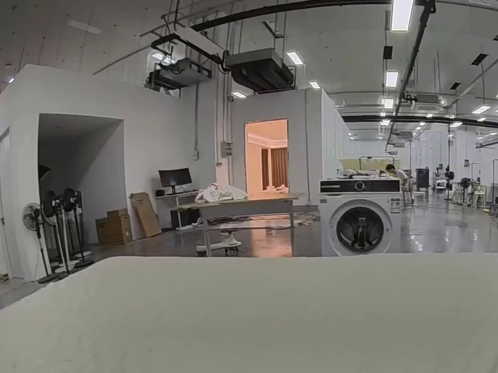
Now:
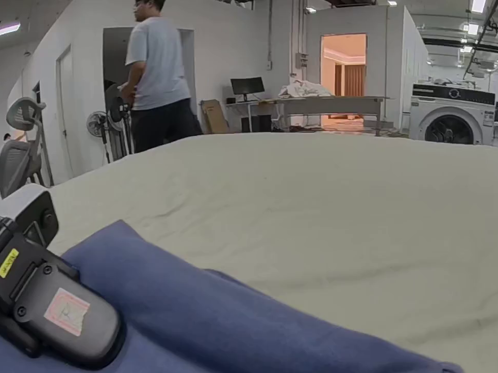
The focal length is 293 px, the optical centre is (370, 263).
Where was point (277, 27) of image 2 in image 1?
[203, 115]
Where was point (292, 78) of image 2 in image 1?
[218, 169]
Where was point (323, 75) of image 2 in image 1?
[248, 162]
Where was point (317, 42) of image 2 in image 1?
[241, 130]
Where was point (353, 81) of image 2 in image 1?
[278, 163]
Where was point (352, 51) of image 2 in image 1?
[275, 135]
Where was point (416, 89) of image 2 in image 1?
[324, 186]
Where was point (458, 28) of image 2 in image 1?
[376, 102]
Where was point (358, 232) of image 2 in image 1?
out of view
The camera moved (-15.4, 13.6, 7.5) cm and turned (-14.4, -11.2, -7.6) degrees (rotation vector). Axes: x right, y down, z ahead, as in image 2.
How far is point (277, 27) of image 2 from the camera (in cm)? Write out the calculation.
In image 1: (203, 115)
Lens distortion: too large to triangulate
Depth by eye ≈ 502.7 cm
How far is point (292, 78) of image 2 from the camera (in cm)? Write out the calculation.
In image 1: (218, 169)
Lens distortion: too large to triangulate
Depth by eye ≈ 572.7 cm
